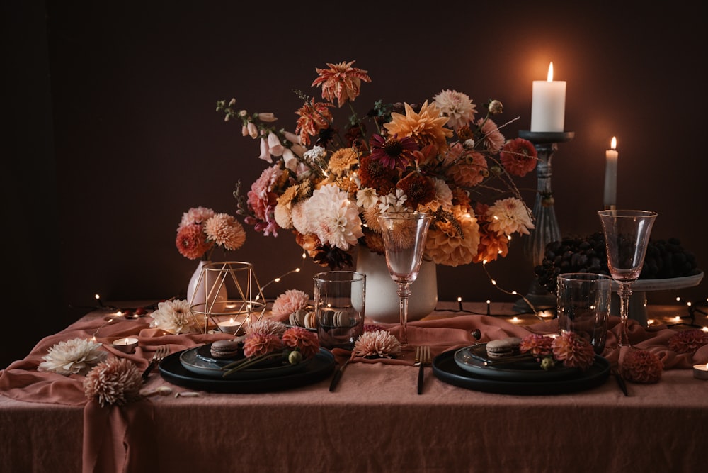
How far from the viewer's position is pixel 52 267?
6.21 feet

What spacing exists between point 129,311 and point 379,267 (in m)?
0.59

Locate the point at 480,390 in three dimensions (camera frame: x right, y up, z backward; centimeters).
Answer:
(18, -22, -106)

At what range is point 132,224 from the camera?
1.89m

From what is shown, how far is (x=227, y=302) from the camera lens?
157 cm

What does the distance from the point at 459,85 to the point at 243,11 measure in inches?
21.9

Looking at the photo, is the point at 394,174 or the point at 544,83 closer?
the point at 394,174

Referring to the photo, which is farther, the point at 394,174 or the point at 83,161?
the point at 83,161

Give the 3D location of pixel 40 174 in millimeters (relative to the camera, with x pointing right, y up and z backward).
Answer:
(-783, 154, -1845)

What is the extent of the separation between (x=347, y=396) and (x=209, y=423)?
0.65ft

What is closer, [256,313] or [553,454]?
[553,454]

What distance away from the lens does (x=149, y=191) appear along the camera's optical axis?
187cm

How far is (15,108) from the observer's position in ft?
5.82

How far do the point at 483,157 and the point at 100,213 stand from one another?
39.9 inches

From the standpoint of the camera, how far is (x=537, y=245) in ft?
5.52

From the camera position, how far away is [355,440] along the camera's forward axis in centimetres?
104

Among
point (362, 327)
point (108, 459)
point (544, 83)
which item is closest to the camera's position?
point (108, 459)

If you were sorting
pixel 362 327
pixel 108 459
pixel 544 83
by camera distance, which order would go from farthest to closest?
1. pixel 544 83
2. pixel 362 327
3. pixel 108 459

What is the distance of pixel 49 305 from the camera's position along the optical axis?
190 centimetres

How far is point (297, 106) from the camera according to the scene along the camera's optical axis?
182 centimetres

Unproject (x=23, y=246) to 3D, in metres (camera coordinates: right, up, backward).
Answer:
(-0.81, -0.02, -1.81)

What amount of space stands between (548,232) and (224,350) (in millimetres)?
863

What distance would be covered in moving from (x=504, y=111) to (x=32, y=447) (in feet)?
4.13
